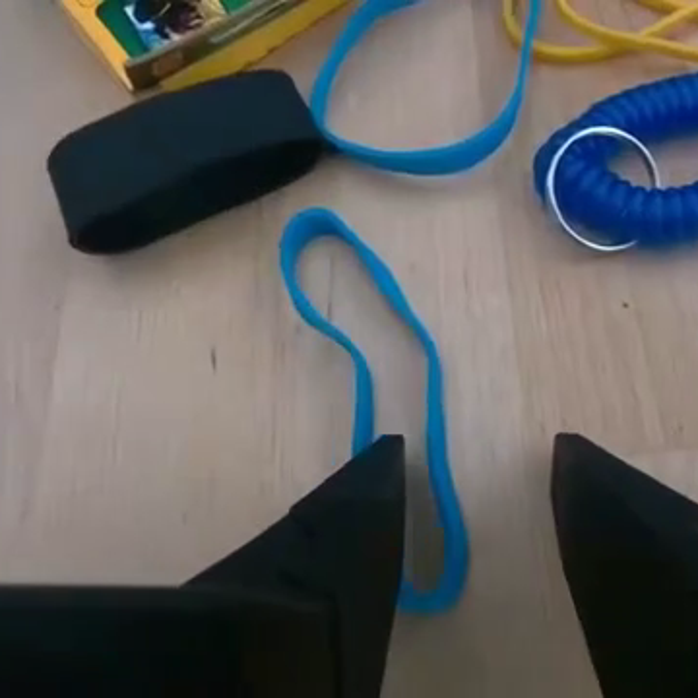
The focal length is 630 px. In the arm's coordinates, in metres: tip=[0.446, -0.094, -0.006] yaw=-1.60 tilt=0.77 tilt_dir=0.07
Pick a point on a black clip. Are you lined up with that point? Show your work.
Black clip: pixel (187, 158)
Going straight down, the gripper lands at: (476, 470)
Offset right in the picture ≈ -0.055 m
Offset up in the picture ≈ 0.060 m
Picture right, in the arm's axes = (cos(yaw), sin(yaw)) = (cos(-1.60), sin(-1.60)) = (-0.029, -1.000)
Picture up, in the arm's axes = (-sin(yaw), cos(yaw)) = (1.000, -0.029)
Move = offset right × picture right + offset up × picture up = -0.055 × (-0.029, -1.000) + 0.060 × (1.000, -0.029) = (0.062, 0.053) m
New position = tip + move = (0.446, -0.094) + (0.062, 0.053) = (0.508, -0.041) m
Length of the move = √(0.062² + 0.053²) = 0.082 m
Lined up (within 0.02 m)? 0.082 ≥ 0.02, so no
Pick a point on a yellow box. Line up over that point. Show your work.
Yellow box: pixel (190, 30)
Going straight down, the gripper lands at: (476, 470)
Offset right in the picture ≈ -0.062 m
Offset up in the picture ≈ 0.101 m
Picture right, in the arm's axes = (cos(yaw), sin(yaw)) = (cos(-1.60), sin(-1.60)) = (-0.029, -1.000)
Picture up, in the arm's axes = (-sin(yaw), cos(yaw)) = (1.000, -0.029)
Move = offset right × picture right + offset up × picture up = -0.062 × (-0.029, -1.000) + 0.101 × (1.000, -0.029) = (0.103, 0.059) m
New position = tip + move = (0.446, -0.094) + (0.103, 0.059) = (0.549, -0.035) m
Length of the move = √(0.103² + 0.059²) = 0.119 m
Lined up to begin with (within 0.02 m)? 0.119 ≥ 0.02, so no
